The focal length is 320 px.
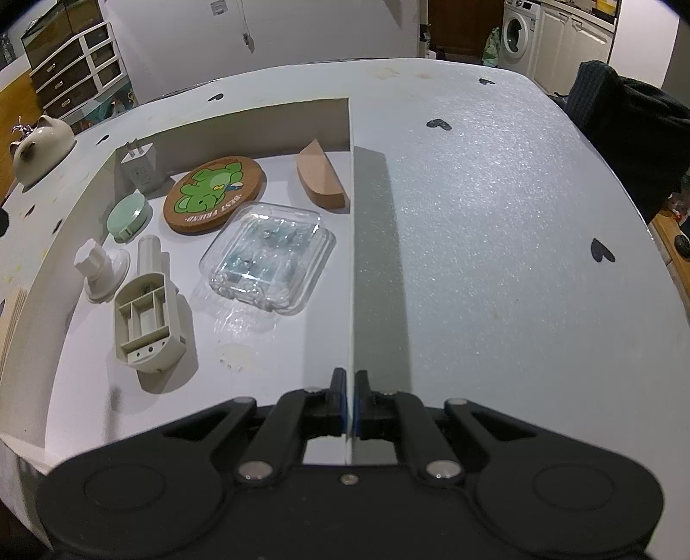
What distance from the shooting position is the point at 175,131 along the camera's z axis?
0.258m

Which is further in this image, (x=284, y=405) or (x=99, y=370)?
(x=99, y=370)

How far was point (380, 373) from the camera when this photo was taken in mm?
172

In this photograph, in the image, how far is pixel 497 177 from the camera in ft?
0.820

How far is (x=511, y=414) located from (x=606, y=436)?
0.072 m

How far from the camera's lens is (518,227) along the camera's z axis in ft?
0.719

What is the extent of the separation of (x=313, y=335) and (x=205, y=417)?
11.4 cm

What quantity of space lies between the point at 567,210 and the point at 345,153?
8.19 inches

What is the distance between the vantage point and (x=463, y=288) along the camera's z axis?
19.5cm

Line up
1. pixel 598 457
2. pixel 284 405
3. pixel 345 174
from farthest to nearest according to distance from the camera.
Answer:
1. pixel 345 174
2. pixel 284 405
3. pixel 598 457

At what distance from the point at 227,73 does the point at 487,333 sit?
4.072 ft

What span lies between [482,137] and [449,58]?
290.6cm

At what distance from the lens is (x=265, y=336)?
0.612ft

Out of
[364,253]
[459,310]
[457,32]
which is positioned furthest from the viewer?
[457,32]

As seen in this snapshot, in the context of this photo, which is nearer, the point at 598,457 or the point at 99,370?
the point at 598,457

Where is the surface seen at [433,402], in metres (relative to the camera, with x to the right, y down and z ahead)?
(0.044, 0.055, 0.161)

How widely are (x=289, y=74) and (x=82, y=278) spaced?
1.378ft

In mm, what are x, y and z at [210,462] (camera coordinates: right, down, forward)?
(-29, 33, 55)

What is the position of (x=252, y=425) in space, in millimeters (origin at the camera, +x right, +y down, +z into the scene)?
(-26, 33, 78)

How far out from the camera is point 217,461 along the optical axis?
0.194 ft

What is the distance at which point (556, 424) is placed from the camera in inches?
5.73

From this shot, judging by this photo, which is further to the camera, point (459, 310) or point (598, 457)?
point (459, 310)

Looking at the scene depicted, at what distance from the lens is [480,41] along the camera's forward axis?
6.785ft
